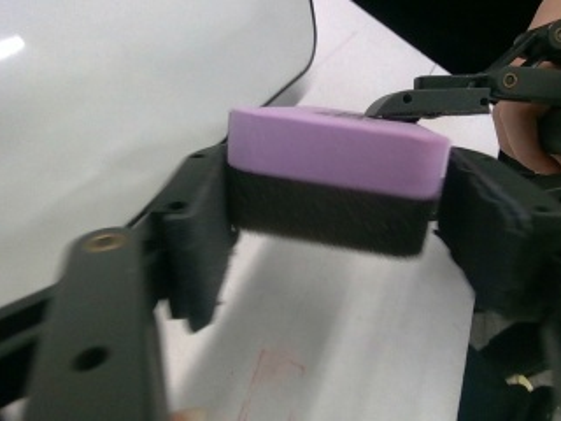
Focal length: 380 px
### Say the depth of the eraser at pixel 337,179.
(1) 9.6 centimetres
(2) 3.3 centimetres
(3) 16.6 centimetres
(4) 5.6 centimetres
(1) 9.6 centimetres

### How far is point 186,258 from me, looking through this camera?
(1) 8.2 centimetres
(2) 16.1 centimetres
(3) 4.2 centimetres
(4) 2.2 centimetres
(1) 8.2 centimetres

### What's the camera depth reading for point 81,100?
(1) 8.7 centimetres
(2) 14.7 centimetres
(2) 14.7 centimetres

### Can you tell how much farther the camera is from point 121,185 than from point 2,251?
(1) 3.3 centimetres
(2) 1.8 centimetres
(1) 3.3 centimetres

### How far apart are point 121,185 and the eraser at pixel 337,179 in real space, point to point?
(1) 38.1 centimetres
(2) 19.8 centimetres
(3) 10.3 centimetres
(3) 10.3 centimetres

